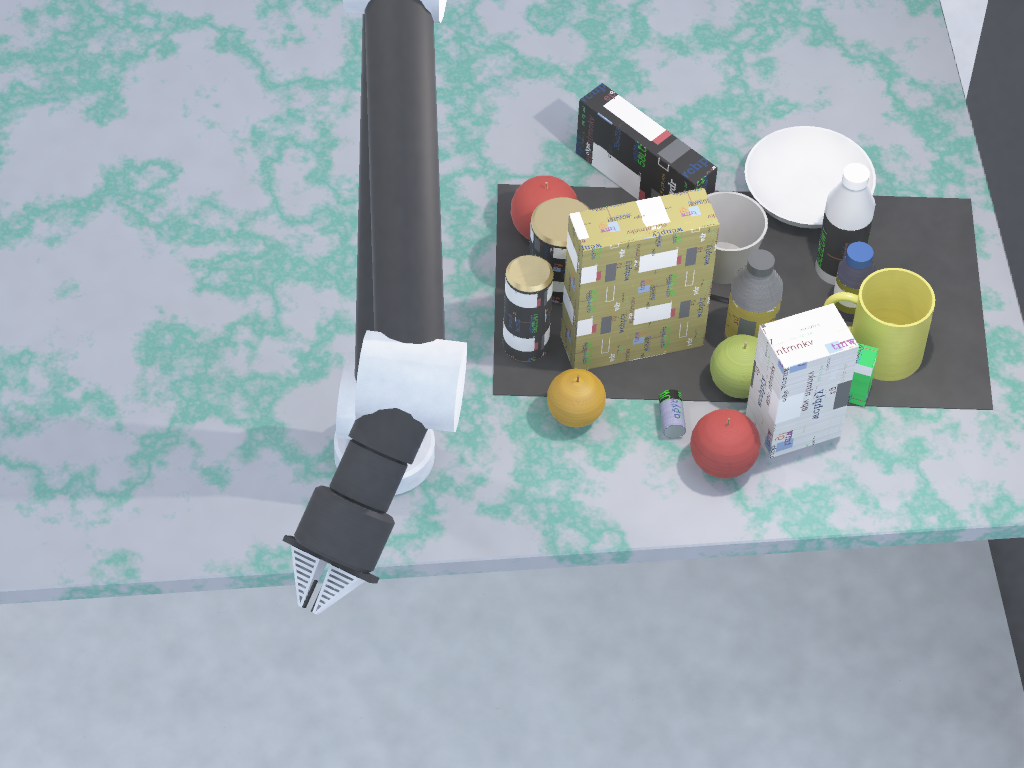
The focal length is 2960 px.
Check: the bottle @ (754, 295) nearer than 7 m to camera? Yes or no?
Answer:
yes
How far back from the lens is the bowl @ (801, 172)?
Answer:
about 3.56 m
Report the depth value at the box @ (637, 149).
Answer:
about 3.47 m
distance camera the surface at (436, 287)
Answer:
about 2.74 m
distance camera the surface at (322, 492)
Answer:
about 2.71 m
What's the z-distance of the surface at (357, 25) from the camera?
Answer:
about 3.69 m
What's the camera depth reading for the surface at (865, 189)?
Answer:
about 3.35 m
